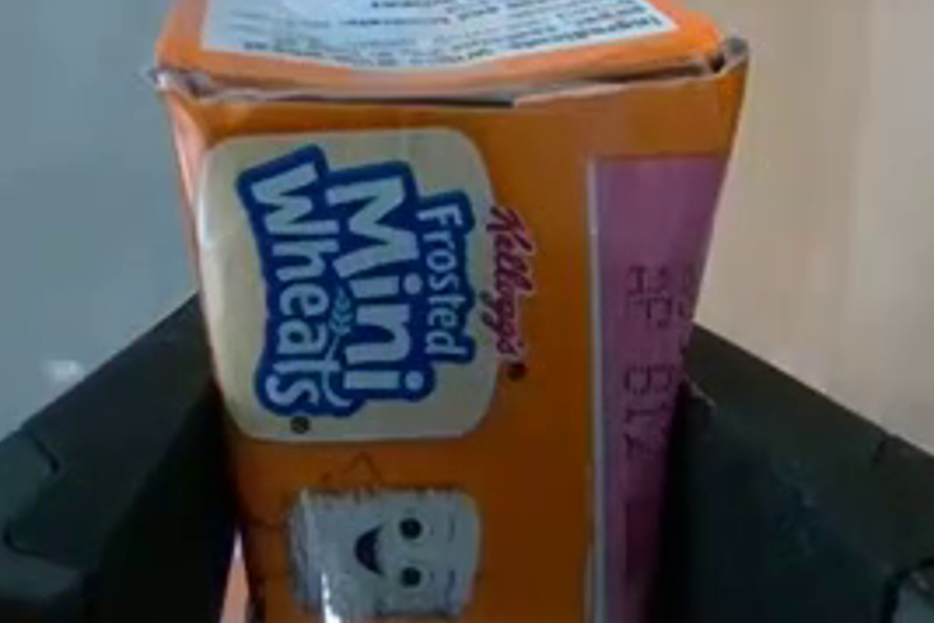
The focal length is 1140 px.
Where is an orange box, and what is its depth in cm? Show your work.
Pixel: (456, 103)
Edges: (211, 341), (680, 341)
Size in pixels = 680 − 211 = 469 px
Physical size ≈ 3.3 cm
Depth = focal length × physical size ÷ size in pixels = 1140 × 3.3 ÷ 469 = 8.0 cm
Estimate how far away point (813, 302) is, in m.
0.22
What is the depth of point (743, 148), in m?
0.22
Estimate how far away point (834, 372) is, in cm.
21.6
